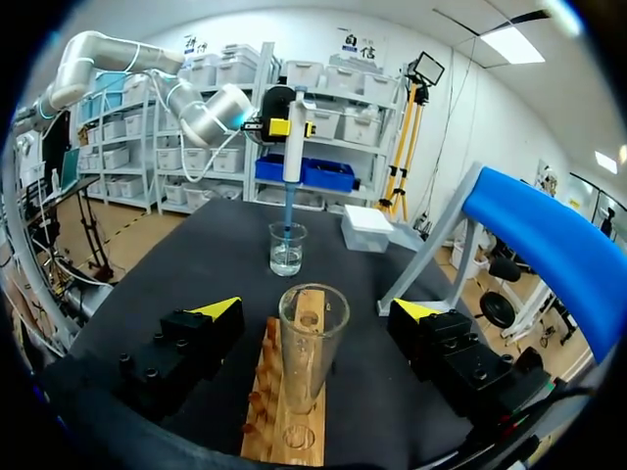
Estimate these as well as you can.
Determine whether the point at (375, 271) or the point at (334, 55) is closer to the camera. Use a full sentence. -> In this photo, of the point at (375, 271) and the point at (334, 55), the one closer to the camera is the point at (375, 271).
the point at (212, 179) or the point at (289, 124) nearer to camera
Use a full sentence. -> Checking the point at (212, 179) against the point at (289, 124), the one with less depth is the point at (289, 124).
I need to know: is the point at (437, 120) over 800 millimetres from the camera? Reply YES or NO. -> YES
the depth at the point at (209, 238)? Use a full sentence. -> The z-distance from the camera to the point at (209, 238) is 431 millimetres.
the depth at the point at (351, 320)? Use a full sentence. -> The point at (351, 320) appears at a camera distance of 299 millimetres.
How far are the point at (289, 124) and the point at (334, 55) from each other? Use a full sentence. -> The Euclidean distance from the point at (289, 124) to the point at (334, 55) measures 2206 millimetres.
